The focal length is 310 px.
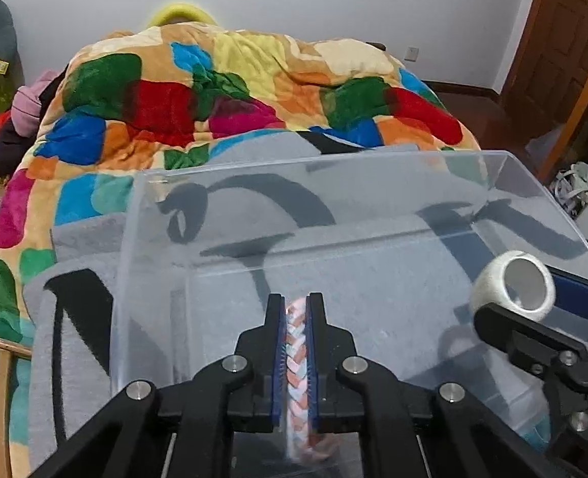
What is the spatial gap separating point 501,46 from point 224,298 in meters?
2.501

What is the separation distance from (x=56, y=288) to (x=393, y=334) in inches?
9.16

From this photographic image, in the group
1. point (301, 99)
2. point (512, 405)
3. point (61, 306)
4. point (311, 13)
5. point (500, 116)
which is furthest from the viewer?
point (500, 116)

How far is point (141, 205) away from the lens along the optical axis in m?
0.131

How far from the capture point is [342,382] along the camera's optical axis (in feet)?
0.247

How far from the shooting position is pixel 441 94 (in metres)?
1.810

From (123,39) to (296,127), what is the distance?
0.426 m

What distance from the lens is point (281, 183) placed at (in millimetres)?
166

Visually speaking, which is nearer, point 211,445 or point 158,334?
point 211,445

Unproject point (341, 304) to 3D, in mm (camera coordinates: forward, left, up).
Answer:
(188, -29, -41)

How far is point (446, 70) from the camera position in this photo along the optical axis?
1.697 metres

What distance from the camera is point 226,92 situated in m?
0.576

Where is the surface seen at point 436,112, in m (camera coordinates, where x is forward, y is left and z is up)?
(0.548, -0.288, 0.253)

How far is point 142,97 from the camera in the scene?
0.465 meters

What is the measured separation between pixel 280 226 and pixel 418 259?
10.3cm

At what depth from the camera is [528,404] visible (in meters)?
0.138

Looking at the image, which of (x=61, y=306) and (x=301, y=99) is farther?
(x=301, y=99)
